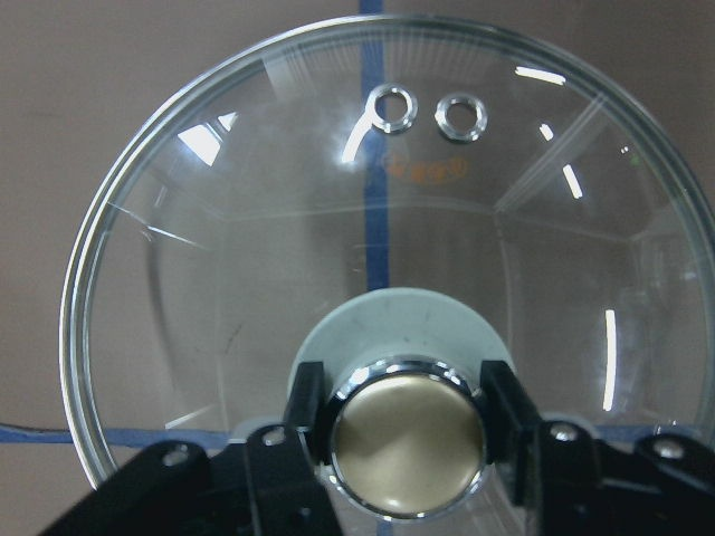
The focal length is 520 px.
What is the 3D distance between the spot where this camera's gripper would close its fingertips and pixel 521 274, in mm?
102

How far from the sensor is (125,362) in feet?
0.818

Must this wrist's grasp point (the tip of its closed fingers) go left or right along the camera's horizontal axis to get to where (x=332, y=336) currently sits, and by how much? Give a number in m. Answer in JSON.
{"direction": "left", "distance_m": 0.021}

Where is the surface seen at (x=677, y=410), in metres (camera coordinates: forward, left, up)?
(0.242, -0.144, -0.067)

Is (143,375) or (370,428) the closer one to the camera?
(370,428)

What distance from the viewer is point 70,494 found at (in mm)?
266

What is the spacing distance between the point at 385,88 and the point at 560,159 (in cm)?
8.0

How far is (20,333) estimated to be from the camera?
0.816ft

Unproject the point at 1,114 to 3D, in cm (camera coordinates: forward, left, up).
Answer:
(22.7, 16.0, 6.6)

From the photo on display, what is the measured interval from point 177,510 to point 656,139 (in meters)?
0.188

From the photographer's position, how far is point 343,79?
213mm

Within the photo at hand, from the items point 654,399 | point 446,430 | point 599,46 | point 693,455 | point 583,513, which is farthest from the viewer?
point 654,399

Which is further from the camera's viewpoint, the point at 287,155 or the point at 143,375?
the point at 143,375

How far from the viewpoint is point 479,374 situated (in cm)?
15.1

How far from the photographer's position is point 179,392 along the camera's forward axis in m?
0.253

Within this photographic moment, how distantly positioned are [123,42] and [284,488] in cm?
20.7

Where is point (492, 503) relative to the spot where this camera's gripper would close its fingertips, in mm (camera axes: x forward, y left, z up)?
(89, -48, -74)

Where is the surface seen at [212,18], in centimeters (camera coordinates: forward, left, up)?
(21.8, 6.4, 10.3)

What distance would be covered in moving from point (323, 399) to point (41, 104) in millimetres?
188

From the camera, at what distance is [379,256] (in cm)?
23.6

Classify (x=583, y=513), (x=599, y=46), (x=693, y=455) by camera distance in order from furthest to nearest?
1. (x=599, y=46)
2. (x=693, y=455)
3. (x=583, y=513)

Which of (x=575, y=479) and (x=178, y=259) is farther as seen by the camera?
(x=178, y=259)

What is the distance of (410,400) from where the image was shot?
0.428ft

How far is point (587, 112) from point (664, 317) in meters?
0.100

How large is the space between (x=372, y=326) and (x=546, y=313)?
0.121 meters

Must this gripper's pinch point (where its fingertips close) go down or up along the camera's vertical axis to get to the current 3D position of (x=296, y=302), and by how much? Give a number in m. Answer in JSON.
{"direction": "up", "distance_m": 0.022}

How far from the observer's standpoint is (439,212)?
0.232 meters
